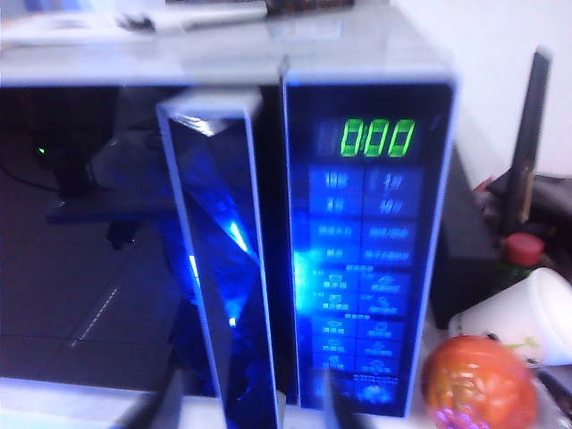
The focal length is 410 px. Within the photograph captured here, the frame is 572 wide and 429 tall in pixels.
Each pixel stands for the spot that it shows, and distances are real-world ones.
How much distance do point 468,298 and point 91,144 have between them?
32.9 cm

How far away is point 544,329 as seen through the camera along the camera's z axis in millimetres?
300

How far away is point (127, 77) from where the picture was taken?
197 millimetres

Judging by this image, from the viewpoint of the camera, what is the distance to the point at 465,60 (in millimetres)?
564

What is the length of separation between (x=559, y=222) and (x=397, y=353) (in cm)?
26.3

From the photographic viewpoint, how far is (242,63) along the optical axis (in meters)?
0.207

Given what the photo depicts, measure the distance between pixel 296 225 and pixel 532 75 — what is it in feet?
0.937

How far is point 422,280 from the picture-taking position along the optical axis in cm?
22.9

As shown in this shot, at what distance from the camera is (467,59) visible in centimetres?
56.3

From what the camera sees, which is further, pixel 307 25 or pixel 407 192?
pixel 307 25

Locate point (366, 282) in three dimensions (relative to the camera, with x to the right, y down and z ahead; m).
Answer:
(0.043, 0.040, 0.230)

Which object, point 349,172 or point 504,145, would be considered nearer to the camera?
point 349,172

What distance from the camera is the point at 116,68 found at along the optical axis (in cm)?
20.8

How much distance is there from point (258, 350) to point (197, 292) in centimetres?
5.1

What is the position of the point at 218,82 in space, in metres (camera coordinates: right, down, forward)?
(-0.034, -0.062, 0.193)

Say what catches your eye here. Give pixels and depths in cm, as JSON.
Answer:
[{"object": "handle", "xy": [219, 268], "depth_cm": 20.5}]

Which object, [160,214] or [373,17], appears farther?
[373,17]

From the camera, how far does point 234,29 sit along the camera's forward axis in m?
0.302
